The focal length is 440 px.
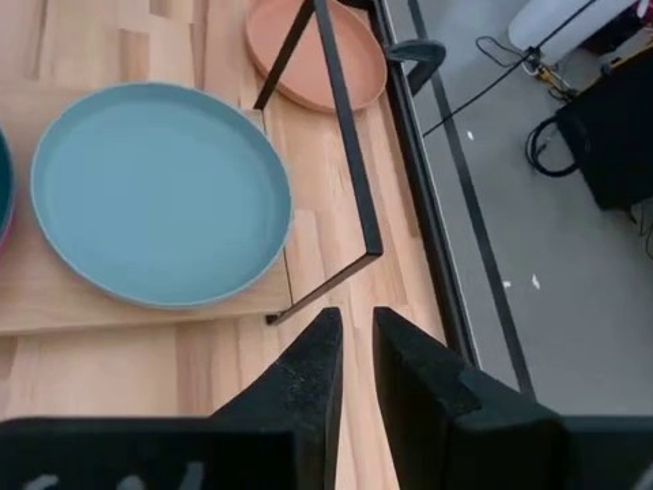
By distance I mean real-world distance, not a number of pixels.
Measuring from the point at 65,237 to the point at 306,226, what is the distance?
223 mm

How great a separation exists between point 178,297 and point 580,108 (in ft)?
8.138

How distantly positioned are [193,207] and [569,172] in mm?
2341

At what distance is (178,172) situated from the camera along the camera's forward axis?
1.148 ft

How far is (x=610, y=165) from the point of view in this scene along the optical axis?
7.229ft

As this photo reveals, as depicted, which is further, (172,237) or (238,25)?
(238,25)

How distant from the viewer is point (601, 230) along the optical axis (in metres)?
2.256

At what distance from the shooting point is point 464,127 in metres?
2.102

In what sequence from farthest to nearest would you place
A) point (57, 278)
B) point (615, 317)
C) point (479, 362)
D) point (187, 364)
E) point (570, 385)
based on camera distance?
point (615, 317) > point (570, 385) > point (479, 362) > point (187, 364) > point (57, 278)

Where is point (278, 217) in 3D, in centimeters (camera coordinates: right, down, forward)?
(-4.0, -2.3, 36.2)

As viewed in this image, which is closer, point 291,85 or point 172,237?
point 172,237

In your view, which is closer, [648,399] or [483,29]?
[648,399]

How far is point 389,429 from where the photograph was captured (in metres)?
0.091

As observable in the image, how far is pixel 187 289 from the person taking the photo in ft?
1.038

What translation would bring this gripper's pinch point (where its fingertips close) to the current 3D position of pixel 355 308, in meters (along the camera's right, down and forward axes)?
(0.020, 0.044, 0.331)

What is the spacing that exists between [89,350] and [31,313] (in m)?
0.056

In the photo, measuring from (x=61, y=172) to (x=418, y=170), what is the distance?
1.225 feet

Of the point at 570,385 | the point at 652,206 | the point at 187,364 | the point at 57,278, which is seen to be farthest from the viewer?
the point at 652,206

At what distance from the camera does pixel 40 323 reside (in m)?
0.281

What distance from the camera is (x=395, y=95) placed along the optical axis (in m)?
0.580

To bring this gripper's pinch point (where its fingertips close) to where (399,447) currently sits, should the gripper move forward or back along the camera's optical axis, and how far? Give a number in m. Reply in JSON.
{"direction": "back", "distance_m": 0.024}

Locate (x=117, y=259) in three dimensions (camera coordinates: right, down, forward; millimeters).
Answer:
(-145, 10, 305)

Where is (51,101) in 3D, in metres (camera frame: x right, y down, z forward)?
(-0.216, -0.113, 0.342)

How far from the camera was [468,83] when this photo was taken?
226.8 cm

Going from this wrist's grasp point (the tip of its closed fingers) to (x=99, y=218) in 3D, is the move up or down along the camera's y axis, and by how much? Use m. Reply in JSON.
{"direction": "up", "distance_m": 0.038}

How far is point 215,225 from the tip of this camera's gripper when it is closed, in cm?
25.8

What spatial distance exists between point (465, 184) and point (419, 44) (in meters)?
1.438
